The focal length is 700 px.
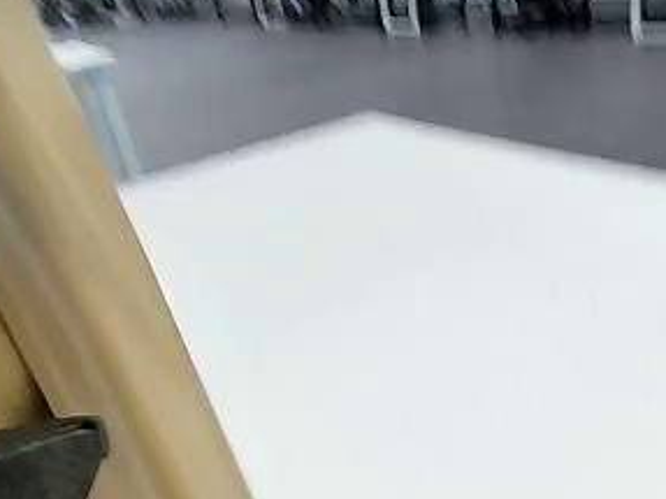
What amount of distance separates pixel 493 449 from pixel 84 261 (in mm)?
195

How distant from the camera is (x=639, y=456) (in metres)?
0.233

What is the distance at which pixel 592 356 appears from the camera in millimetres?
298

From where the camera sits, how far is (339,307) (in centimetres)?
38.9

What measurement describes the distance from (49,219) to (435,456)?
0.196 metres

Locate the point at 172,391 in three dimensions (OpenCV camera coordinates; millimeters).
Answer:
(-23, 21, 105)

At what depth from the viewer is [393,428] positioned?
28.1 centimetres

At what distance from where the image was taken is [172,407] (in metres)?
0.104

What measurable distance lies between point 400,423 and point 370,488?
0.130ft

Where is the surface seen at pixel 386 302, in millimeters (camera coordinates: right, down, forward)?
(29, 28, 385)

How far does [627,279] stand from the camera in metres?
0.353

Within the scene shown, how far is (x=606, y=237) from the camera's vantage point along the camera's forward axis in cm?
40.4

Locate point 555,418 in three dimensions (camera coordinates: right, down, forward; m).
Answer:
(0.087, 0.066, 0.264)

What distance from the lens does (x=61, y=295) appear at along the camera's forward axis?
0.098 metres

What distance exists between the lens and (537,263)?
38.9 cm
